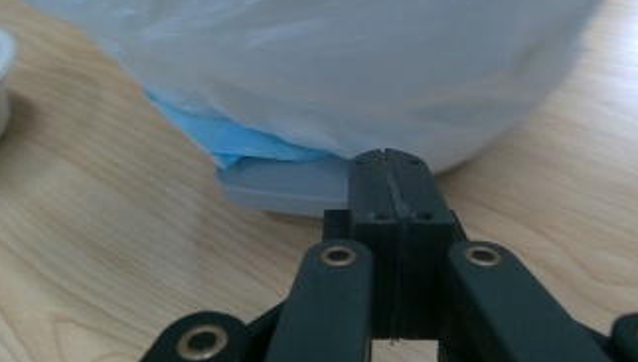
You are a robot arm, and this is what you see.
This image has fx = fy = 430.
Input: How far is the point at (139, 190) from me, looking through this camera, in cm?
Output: It's about 22.3 cm away.
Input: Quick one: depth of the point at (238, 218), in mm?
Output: It's about 202 mm away.
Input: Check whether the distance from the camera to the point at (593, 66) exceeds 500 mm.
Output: no
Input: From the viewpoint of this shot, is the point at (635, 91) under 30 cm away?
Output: yes
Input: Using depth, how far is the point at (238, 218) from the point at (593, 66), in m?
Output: Best guess: 0.218 m.
